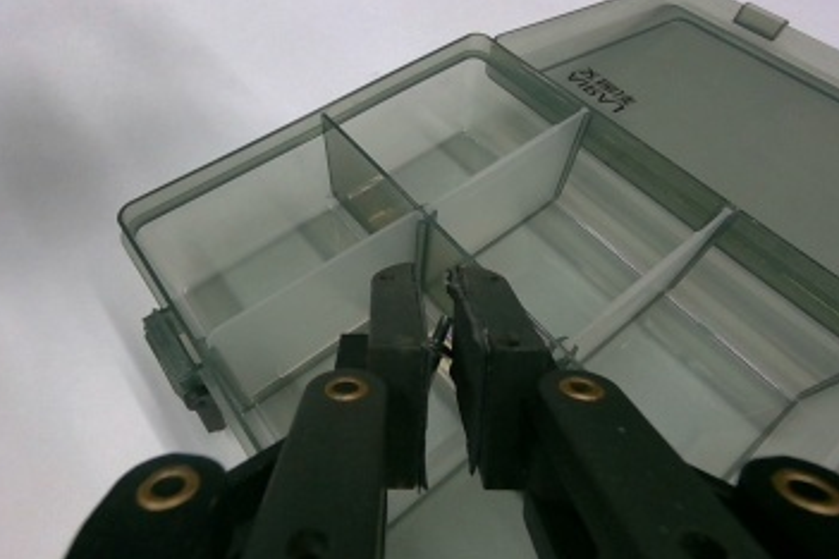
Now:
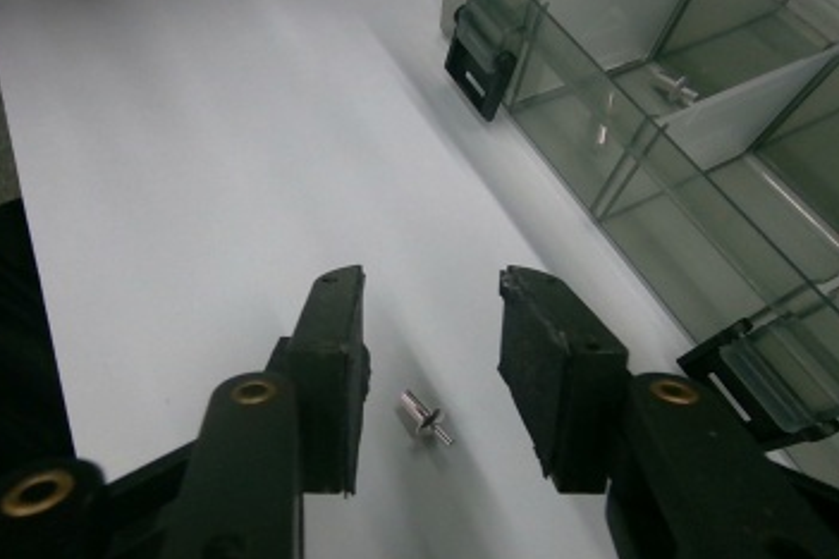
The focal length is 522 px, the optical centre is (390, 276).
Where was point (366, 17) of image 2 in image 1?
[98, 283]
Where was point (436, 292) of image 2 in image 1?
out of view
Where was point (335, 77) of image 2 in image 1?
[51, 382]
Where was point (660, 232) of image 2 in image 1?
out of view
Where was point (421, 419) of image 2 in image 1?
out of view
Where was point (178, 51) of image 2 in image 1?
out of view
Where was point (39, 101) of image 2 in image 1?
out of view
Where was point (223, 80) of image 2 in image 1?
out of view
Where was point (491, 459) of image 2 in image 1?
out of view
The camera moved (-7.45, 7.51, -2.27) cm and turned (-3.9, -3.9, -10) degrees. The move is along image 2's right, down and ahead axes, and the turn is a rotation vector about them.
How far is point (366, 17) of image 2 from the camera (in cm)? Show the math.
In image 1: (98, 283)
Lens distortion: small
Corrected for the turn = (98, 283) rotated by (3.9, 3.9, 10) degrees = (148, 202)
Shift in x = 148 - 366 = -218 px
Pixels from centre = 148 - 390 = -242 px
Depth = (focal length * move right - pixels from centre * move ahead) / shift = (522 * (-7.45) - (-242) * (-2.27)) / (-218) = (-3888.9 - 549.34) / (-218) = -4438.24 / (-218) = 20.4 cm
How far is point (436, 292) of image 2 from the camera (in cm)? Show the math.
In image 1: out of view, so can't triangulate
Estimated depth: about 14.6 cm
